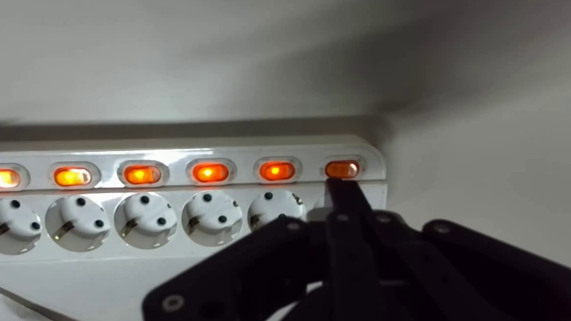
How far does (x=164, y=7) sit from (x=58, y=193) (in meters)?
0.135

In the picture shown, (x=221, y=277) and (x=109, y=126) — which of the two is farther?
(x=109, y=126)

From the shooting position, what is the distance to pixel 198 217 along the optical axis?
23.9 cm

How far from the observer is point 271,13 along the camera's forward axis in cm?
23.0

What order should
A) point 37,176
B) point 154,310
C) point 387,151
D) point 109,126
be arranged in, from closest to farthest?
point 154,310 < point 37,176 < point 109,126 < point 387,151

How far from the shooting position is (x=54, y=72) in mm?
228

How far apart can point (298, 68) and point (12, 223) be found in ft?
0.708

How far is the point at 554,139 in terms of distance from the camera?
0.910ft

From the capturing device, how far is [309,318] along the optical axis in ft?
0.274

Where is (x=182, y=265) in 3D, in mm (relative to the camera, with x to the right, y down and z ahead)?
(-81, 83, 278)

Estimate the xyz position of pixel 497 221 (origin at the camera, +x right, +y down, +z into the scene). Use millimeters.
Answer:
(173, 50, 294)

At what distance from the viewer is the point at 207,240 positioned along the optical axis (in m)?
0.241

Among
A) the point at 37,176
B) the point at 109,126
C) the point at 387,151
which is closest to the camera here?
the point at 37,176

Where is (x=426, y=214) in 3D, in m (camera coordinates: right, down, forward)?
(0.112, 0.043, 0.285)

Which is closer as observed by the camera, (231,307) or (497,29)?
(231,307)

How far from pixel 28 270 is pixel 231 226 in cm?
16.7

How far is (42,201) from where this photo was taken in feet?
0.722

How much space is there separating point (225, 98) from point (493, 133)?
0.656ft

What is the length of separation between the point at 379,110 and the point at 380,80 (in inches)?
0.83

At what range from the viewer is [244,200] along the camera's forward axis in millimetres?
231

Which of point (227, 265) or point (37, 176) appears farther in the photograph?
point (37, 176)

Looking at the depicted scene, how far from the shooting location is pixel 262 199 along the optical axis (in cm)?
23.8

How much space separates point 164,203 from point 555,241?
1.050ft
